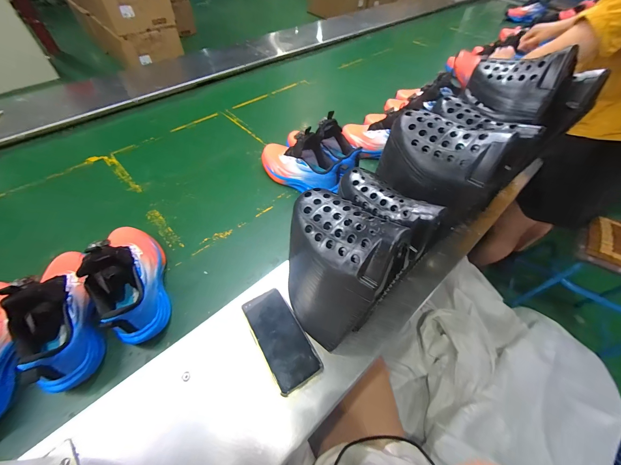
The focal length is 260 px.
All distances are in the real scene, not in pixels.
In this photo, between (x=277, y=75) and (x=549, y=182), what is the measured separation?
1.15m

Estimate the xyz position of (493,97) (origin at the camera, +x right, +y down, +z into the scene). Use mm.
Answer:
(309, -227, 441)

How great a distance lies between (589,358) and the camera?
36.52 inches

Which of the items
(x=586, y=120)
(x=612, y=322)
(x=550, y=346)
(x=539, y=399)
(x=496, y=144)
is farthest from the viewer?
(x=612, y=322)

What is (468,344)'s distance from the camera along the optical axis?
2.465 feet

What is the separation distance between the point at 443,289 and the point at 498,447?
452mm

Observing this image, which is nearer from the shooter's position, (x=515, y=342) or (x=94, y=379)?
(x=94, y=379)

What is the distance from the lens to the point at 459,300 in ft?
2.96

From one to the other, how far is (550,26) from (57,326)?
5.069 feet

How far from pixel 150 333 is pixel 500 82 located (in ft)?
2.30

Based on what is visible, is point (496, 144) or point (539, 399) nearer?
point (496, 144)

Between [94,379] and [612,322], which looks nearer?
[94,379]

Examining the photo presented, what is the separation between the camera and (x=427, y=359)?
0.81 metres

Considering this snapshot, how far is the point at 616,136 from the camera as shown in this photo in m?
0.65

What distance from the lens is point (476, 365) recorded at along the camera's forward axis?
74.7 cm

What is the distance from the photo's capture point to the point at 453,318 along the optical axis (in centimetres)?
78.5

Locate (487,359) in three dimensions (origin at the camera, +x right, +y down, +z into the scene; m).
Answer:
(0.522, 0.374, 0.770)

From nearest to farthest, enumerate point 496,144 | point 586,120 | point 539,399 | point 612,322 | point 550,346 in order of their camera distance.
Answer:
point 496,144 < point 586,120 < point 539,399 < point 550,346 < point 612,322

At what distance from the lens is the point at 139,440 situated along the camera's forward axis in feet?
1.19

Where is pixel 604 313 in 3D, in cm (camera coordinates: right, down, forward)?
(130.5, 36.2, 116.0)

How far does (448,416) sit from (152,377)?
0.77 meters

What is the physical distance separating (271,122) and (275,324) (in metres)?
1.10

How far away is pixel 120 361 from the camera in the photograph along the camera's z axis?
0.43 meters
